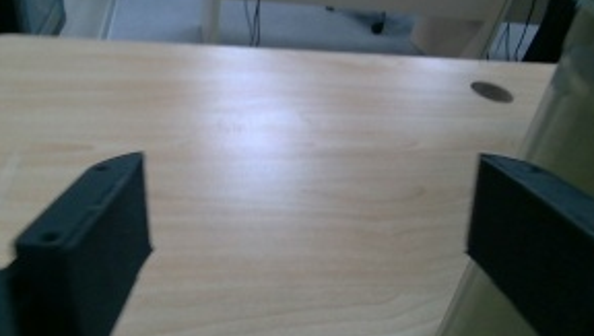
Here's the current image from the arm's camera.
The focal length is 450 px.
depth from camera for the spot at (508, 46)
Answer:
Roughly 2.079 m
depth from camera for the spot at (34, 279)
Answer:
Roughly 0.065 m
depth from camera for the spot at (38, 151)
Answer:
Roughly 0.313 m
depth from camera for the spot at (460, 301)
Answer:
Roughly 0.203 m
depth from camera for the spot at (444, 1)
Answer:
Roughly 1.806 m
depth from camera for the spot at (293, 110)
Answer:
Roughly 0.420 m
